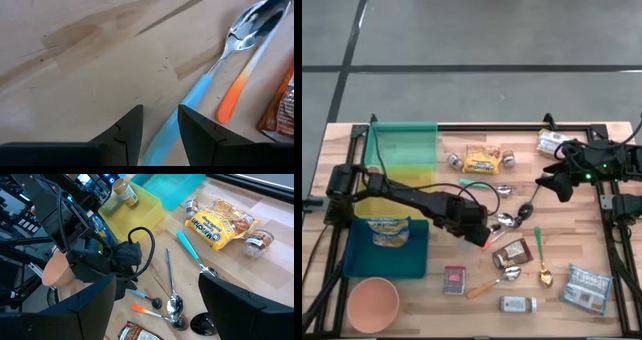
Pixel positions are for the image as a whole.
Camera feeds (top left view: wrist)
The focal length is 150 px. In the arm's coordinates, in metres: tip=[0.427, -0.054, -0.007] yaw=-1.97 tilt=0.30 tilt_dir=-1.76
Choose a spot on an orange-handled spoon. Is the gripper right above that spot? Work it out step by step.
Orange-handled spoon: at (234, 94)
Going straight down, the gripper lands at: (159, 107)
Offset right in the image ≈ 0.069 m
Offset up in the image ≈ 0.004 m
Image right, in the arm's axes = (cos(yaw), sin(yaw)) = (cos(-1.97), sin(-1.97)) = (-0.389, -0.921)
Image up, in the arm's axes = (-sin(yaw), cos(yaw)) = (0.921, -0.389)
Move = offset right * image right + offset up * image up = 0.069 * (-0.389, -0.921) + 0.004 * (0.921, -0.389) = (-0.023, -0.065) m
Target = tip + move = (0.427, -0.054) + (-0.023, -0.065) = (0.404, -0.119) m
Length of the move = sqrt((-0.023)^2 + (-0.065)^2) = 0.069 m
Lined up (within 0.02 m)? 0.069 >= 0.02, so no
